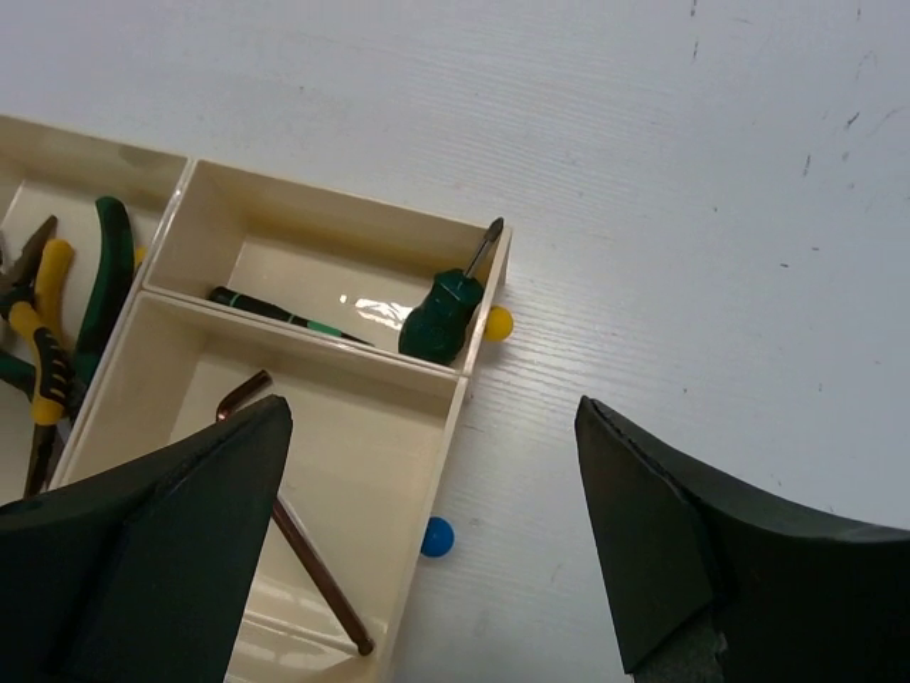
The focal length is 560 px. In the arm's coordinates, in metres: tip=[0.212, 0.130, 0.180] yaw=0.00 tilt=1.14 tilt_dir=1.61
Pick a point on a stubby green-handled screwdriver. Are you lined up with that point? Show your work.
Stubby green-handled screwdriver: at (434, 330)
Spot straight below the gripper: (466, 454)
Gap right in the image ≈ -0.014 m
Gap up in the image ≈ 0.060 m
Image right, in the arm's axes = (cos(yaw), sin(yaw)) = (cos(0.00), sin(0.00)) = (1.000, 0.000)
Image up, in the arm's axes = (-sin(yaw), cos(yaw)) = (0.000, 1.000)
Move = gap right · image right + gap up · image up = -0.014 · (1.000, 0.000) + 0.060 · (0.000, 1.000) = (-0.014, 0.060) m
Goal = tip + move = (0.212, 0.130) + (-0.014, 0.060) = (0.198, 0.190) m
Distance to move = √((-0.014)² + 0.060²) = 0.062 m
Lined up (within 0.02 m)? 0.062 ≥ 0.02, so no
